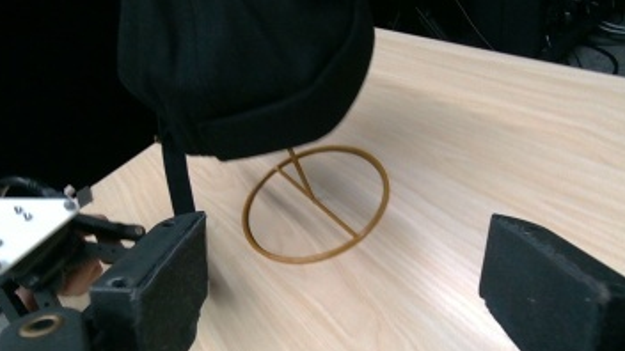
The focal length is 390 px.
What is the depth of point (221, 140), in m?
0.239
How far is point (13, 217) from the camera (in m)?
0.242
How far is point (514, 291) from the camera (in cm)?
8.7
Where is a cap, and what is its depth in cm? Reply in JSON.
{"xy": [242, 64], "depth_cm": 21.0}
